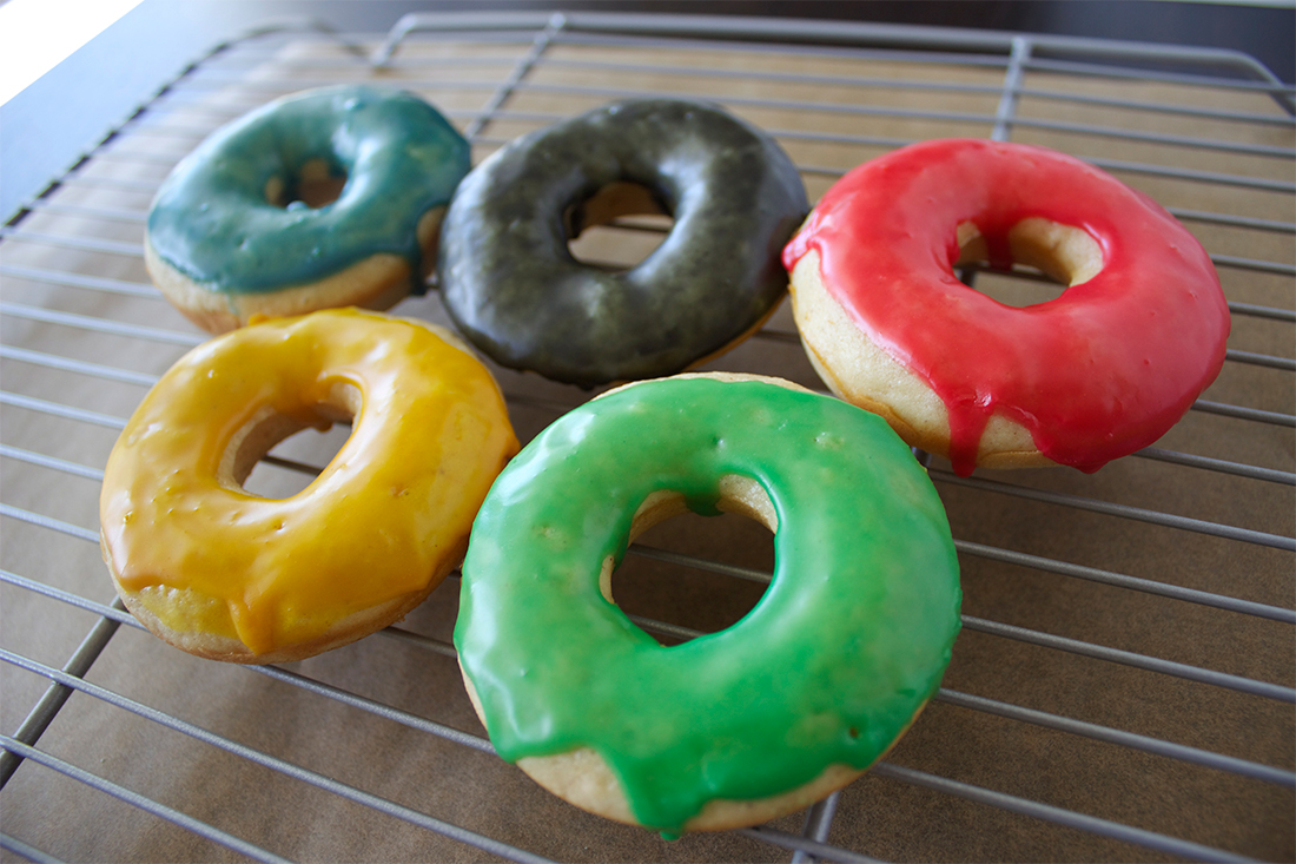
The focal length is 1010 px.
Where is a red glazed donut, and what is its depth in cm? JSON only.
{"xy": [989, 345], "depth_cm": 18.4}
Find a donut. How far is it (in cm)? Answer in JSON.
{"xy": [742, 673], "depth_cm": 15.6}
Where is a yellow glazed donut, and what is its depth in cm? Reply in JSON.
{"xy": [325, 527], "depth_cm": 18.3}
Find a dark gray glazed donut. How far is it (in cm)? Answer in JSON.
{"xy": [646, 297], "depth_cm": 21.2}
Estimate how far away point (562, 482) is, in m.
0.18
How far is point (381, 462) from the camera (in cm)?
18.9
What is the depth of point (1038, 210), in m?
0.21
